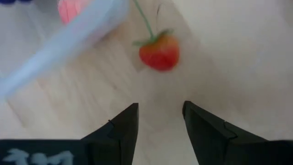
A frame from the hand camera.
**Question:** Which side of the fingers is the small red fruit at (159, 52) on, and how far over, in m? Just the number. Count right as positive.
**Answer:** -0.004

**Question:** Measure how far the small red fruit at (159, 52) sits above or below the gripper's centerline in the wrist view. (Unit: m) Just the number. Count up as positive.
**Answer:** 0.043

